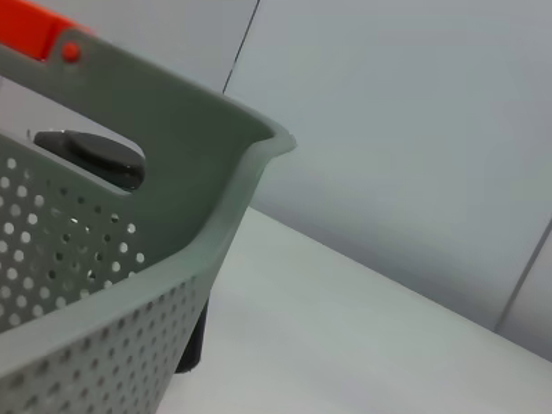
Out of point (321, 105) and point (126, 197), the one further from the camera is point (321, 105).
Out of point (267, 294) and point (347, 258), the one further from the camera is point (347, 258).
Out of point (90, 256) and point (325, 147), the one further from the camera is point (325, 147).
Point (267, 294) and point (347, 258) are 20.4 centimetres apart.
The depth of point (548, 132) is 84.3 centimetres.
